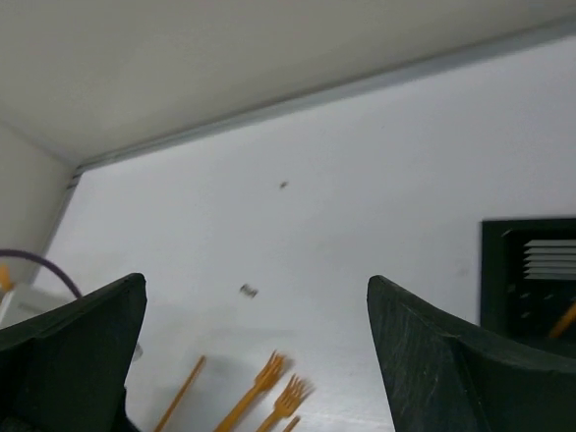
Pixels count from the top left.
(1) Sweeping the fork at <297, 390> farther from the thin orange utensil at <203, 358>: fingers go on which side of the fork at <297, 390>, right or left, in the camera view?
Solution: left
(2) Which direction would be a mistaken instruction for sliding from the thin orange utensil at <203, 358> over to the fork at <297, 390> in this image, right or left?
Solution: left
